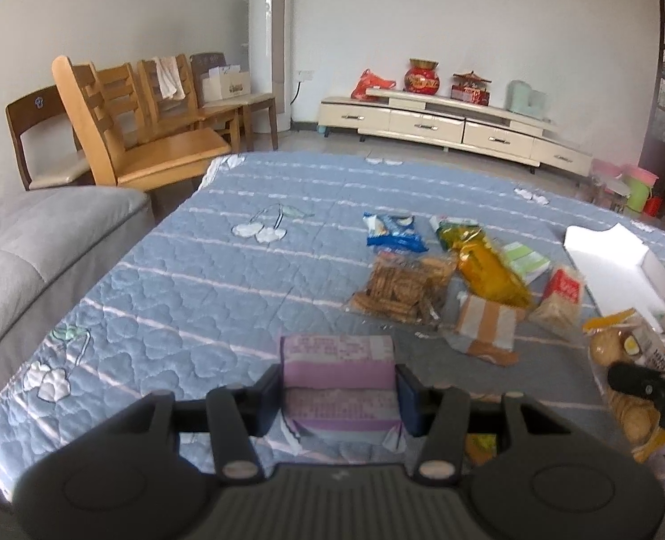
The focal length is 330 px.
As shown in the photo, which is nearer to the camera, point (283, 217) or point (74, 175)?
point (283, 217)

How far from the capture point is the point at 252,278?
28.8 centimetres

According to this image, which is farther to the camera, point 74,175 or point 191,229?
point 74,175

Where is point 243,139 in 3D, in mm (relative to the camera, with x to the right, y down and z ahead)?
(-552, -825, 1945)

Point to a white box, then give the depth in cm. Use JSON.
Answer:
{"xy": [610, 257], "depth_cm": 33.3}

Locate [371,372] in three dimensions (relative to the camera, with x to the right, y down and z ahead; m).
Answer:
(0.015, 0.040, 0.127)

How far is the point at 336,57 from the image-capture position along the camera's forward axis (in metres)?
2.269

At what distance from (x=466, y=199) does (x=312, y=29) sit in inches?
99.25

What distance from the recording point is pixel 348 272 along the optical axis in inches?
11.67

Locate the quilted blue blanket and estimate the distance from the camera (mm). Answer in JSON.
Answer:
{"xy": [171, 303], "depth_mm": 260}

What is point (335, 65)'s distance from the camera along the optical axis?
230.5 centimetres

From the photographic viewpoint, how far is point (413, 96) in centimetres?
214.5

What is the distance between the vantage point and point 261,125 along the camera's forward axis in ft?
7.612

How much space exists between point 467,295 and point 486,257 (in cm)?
3.8

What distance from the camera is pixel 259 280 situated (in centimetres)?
28.6

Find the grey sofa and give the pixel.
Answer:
(42, 244)

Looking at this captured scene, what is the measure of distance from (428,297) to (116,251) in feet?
1.954

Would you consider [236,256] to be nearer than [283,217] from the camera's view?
Yes

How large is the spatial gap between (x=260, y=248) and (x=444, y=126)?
2288 millimetres

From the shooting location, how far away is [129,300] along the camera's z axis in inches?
10.31

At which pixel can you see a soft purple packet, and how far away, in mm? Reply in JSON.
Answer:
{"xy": [338, 373], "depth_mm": 127}
